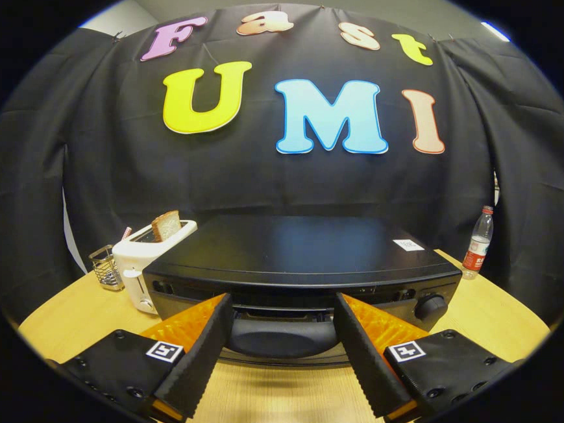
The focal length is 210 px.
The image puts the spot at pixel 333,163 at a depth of 602mm.
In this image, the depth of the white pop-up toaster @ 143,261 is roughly 264mm.
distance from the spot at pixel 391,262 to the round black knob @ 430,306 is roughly 69mm
